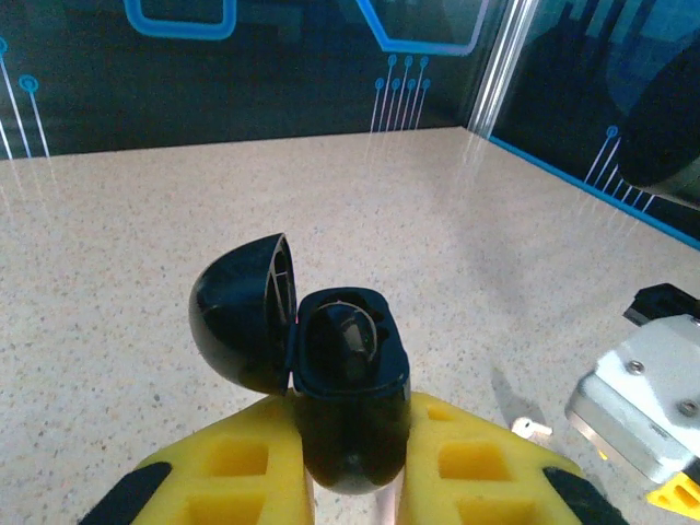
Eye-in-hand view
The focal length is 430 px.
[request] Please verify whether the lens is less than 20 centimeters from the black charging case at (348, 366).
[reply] Yes.
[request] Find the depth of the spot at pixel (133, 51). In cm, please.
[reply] 51.3 centimeters.
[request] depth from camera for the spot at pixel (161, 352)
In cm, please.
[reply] 31.2 centimeters.
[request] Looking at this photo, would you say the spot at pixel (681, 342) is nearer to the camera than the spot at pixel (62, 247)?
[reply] Yes.
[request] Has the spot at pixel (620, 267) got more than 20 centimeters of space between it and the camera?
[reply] Yes.
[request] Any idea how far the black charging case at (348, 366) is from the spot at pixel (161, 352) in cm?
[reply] 28.8 centimeters.
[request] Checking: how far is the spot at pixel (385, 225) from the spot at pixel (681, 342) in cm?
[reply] 36.5 centimeters.
